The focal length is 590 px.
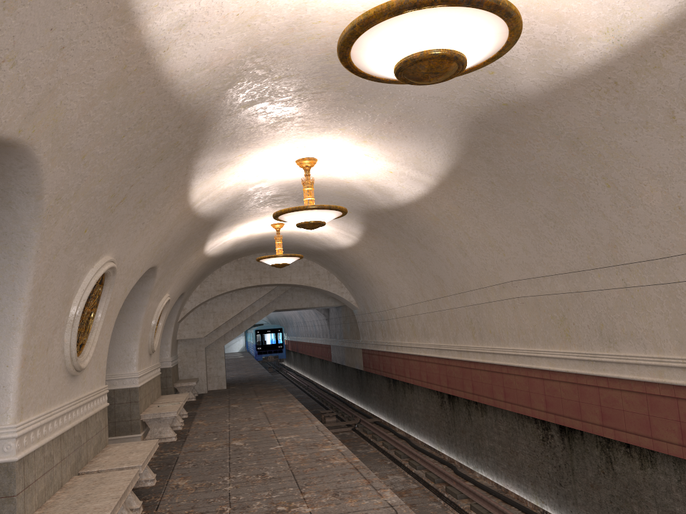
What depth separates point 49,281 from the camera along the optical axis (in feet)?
15.2

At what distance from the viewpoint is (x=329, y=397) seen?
2114 centimetres

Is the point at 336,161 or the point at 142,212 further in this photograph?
the point at 336,161

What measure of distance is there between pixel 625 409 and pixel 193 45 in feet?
18.0

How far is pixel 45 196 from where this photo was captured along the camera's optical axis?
151 inches

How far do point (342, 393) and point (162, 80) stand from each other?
19.7m

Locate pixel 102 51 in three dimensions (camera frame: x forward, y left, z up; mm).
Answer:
(3215, 1303, 1111)

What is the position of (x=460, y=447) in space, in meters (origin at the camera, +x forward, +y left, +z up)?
(11.11, -2.20, -3.56)

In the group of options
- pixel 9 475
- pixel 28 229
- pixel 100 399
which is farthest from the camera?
pixel 100 399

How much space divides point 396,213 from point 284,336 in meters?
32.8

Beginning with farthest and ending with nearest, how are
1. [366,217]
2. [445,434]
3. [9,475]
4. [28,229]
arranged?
[445,434] → [366,217] → [9,475] → [28,229]

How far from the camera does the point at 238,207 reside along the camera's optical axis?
10.0m

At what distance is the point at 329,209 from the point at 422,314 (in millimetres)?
5328

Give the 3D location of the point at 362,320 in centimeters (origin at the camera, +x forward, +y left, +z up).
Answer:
(1784, -57, -192)

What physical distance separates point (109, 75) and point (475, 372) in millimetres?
8013

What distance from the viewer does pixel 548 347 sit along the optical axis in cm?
765

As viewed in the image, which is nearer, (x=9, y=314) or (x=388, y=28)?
(x=388, y=28)

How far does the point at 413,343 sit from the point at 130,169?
9.20 meters

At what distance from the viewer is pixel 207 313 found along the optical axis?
17.7 metres

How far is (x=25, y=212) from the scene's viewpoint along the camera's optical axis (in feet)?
12.7

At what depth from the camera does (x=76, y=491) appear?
5.15 meters

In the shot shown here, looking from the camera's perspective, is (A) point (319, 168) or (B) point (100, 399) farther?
(A) point (319, 168)

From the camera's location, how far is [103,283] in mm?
6360
